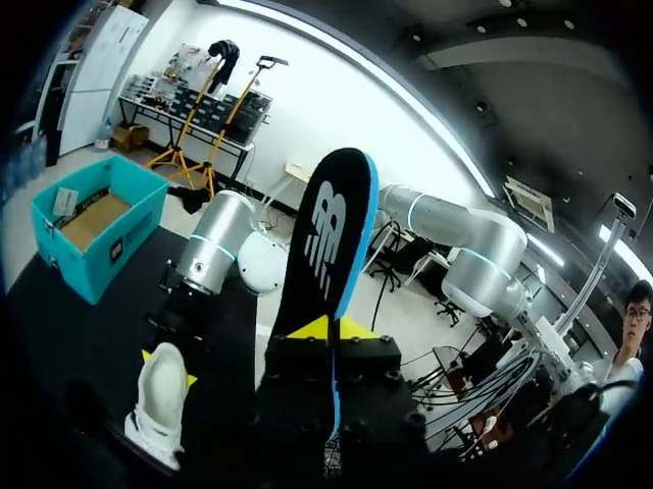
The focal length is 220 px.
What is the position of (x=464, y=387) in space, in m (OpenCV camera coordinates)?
(0.694, 0.766, 0.753)

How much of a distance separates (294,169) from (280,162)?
13.44 inches

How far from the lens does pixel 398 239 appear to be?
3491 mm

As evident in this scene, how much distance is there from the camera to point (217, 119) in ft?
6.72

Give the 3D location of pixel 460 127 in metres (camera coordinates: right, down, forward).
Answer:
(2.036, -1.764, 2.588)

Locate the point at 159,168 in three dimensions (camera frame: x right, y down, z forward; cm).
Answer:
(-229.8, -96.1, 208.8)

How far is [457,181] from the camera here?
341.2cm

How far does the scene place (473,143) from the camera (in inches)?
107.97

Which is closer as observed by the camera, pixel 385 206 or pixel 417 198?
pixel 417 198

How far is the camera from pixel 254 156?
106.91 inches

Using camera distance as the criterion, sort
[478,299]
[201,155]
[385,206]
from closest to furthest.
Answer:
[478,299], [385,206], [201,155]

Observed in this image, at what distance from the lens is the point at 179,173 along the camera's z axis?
1948 mm

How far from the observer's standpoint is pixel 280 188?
2.88 meters

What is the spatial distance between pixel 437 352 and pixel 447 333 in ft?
9.45

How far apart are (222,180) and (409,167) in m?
2.90

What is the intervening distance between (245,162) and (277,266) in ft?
9.33

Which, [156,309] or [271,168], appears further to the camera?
[271,168]

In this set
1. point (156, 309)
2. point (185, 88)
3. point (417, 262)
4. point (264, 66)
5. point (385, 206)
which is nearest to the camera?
point (156, 309)

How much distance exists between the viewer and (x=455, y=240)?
36.0cm

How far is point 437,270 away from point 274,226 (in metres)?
3.49

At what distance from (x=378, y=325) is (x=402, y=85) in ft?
9.99

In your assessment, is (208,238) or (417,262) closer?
(208,238)

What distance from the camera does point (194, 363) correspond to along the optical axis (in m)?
0.28
